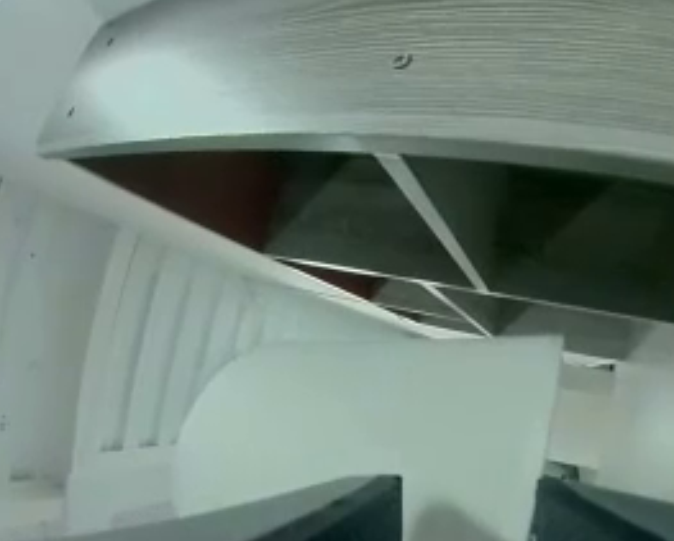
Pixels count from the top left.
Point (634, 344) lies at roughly 66.1 cm from the camera.
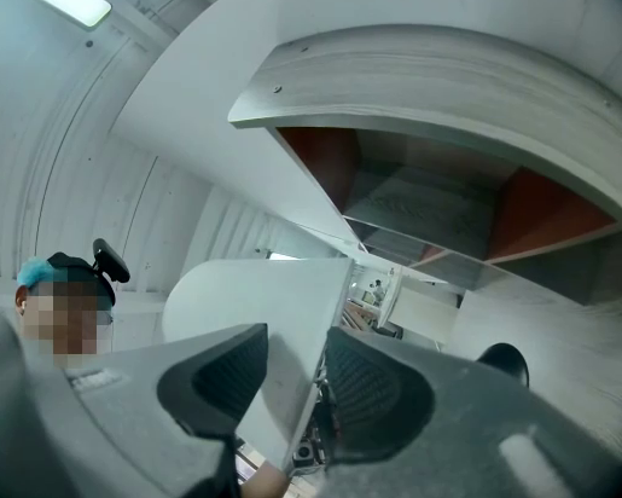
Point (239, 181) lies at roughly 104.5 cm from the camera.
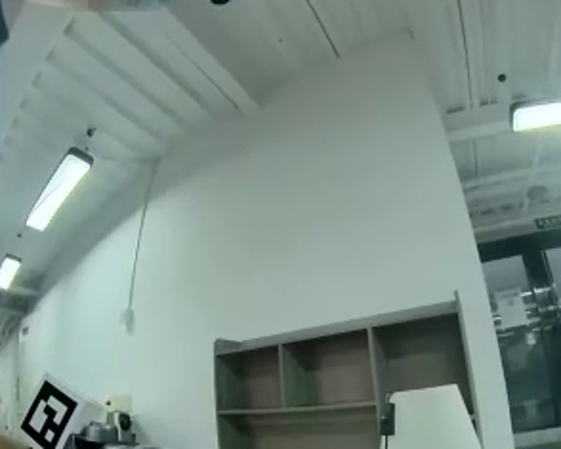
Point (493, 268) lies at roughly 285.9 cm from the camera.
